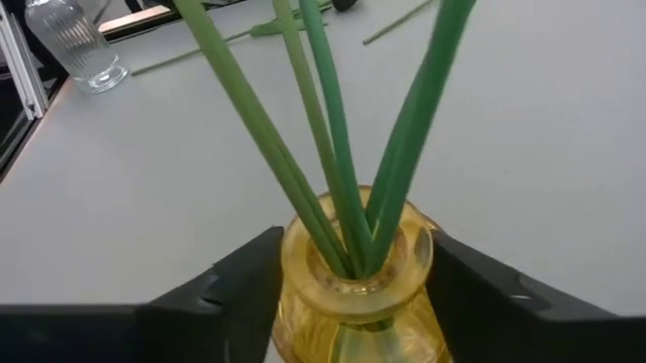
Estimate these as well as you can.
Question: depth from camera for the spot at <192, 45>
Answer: 43.9 cm.

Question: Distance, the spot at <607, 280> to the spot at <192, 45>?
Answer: I'd say 48.6 cm.

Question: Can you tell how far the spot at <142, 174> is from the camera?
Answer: Close to 29.9 cm.

